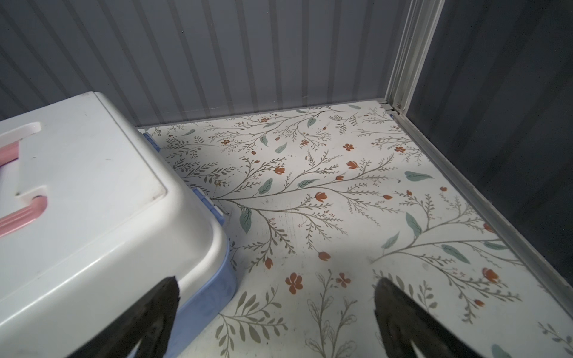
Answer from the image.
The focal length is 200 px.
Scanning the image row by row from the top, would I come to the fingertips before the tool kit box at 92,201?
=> No.
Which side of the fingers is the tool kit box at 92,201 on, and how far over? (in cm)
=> 10.8 cm left.
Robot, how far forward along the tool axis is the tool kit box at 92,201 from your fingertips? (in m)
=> 0.040 m.
